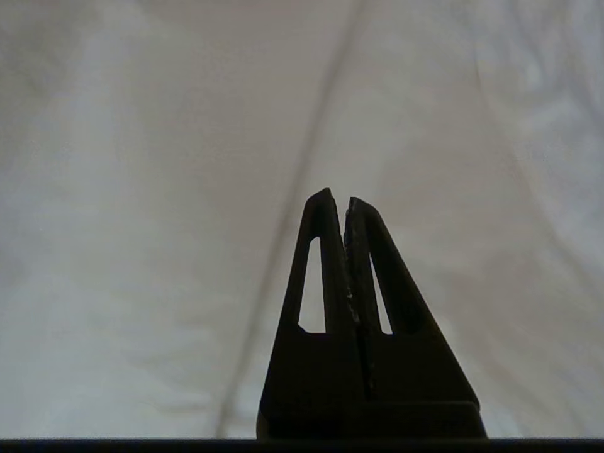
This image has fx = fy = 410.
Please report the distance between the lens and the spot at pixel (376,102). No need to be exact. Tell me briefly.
31 centimeters.
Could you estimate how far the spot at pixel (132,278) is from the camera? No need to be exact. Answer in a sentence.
It's about 31 centimeters away.
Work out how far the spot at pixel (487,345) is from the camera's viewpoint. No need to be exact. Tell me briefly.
Depth: 28 centimeters.
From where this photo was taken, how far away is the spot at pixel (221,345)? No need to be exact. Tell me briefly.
30 centimeters.
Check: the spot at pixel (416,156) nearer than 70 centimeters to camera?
yes
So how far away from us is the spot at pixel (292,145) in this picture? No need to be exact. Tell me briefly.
30 centimeters.
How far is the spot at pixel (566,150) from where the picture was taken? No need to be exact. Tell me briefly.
About 29 centimeters from the camera.
